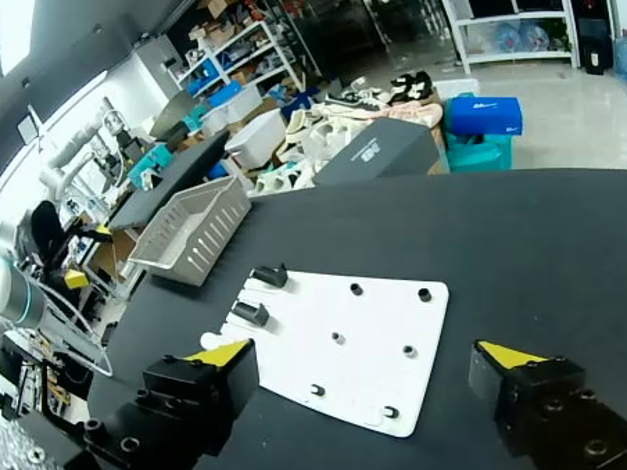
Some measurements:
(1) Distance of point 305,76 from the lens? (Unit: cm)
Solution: 334.5 centimetres
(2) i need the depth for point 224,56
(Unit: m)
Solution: 3.594 metres
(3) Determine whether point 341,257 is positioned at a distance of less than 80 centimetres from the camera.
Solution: yes
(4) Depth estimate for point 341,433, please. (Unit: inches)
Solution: 9.1 inches
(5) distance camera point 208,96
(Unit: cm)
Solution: 419.5 centimetres
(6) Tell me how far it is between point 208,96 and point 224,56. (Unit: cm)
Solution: 79.1 centimetres
